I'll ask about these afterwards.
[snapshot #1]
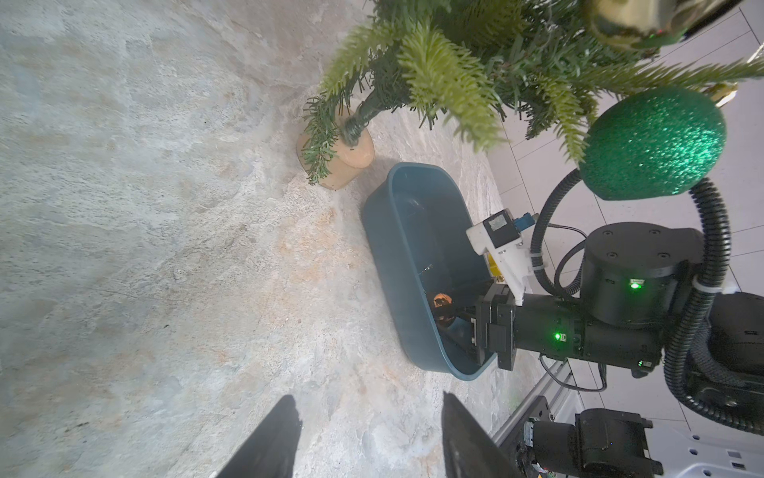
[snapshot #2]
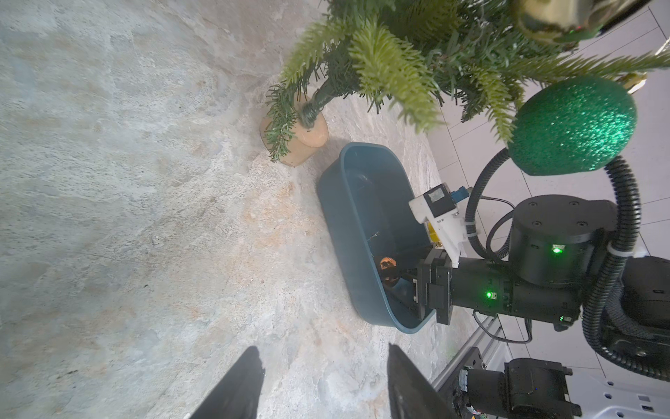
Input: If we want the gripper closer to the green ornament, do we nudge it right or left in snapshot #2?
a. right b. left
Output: a.
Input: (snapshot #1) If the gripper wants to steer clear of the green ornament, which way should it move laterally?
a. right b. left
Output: b.
